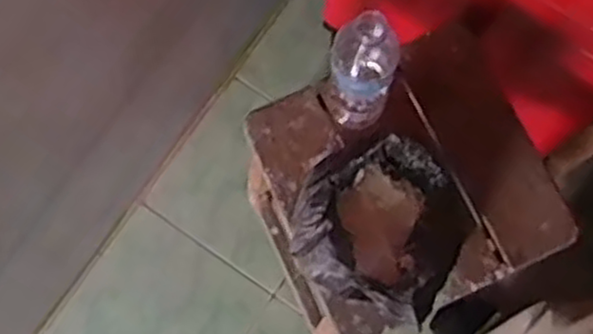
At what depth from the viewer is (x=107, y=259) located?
1354 mm

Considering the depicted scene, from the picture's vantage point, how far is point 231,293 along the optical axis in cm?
135.1

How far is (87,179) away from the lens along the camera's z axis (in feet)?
4.101

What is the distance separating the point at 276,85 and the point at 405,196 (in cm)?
74.4

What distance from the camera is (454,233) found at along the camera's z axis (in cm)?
79.7

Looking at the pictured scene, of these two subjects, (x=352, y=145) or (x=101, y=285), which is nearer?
(x=352, y=145)

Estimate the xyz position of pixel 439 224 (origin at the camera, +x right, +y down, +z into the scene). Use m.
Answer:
(0.149, 0.060, 0.788)

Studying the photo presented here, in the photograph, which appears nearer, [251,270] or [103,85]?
[103,85]

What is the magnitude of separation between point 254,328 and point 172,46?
0.520m

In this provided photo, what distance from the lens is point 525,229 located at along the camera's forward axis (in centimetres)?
84.0

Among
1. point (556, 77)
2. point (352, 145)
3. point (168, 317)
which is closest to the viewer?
point (352, 145)

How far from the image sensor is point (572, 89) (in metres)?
0.956

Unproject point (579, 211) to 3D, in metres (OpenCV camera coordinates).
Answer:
(0.473, 0.073, 1.274)

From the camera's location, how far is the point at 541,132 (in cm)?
108.0

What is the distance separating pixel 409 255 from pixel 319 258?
94 millimetres

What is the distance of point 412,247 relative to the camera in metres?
0.791

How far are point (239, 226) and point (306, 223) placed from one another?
0.622 m

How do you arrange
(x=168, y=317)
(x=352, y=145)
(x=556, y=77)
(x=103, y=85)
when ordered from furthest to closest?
(x=168, y=317) > (x=103, y=85) > (x=556, y=77) > (x=352, y=145)

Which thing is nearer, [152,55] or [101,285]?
[152,55]

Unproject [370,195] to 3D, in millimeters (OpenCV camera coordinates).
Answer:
(81, 32, 821)

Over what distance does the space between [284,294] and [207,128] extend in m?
0.339

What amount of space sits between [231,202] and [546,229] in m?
0.688

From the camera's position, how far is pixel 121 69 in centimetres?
117.8
